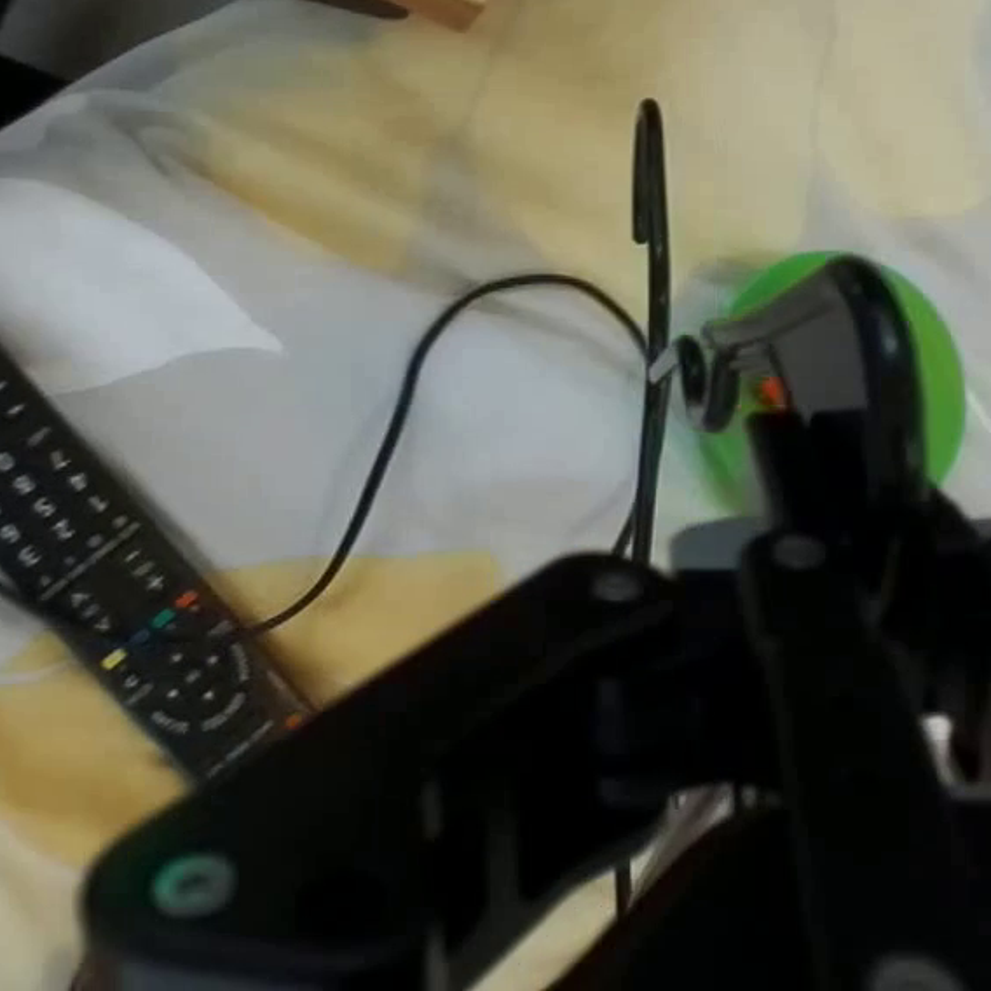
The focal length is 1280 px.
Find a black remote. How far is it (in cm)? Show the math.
Position in the image: (89, 560)
Edges: (20, 592), (131, 494)
Span in the image = sqrt((131 - 20)^2 + (592 - 494)^2) = 148 px
Actual span: about 5.0 cm
Distance = focal length * actual span / span in the image = 1280 * 5.0 / 148 = 43.2 cm
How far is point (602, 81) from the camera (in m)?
0.544
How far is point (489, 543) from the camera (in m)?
0.511
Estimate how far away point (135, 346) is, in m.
0.479
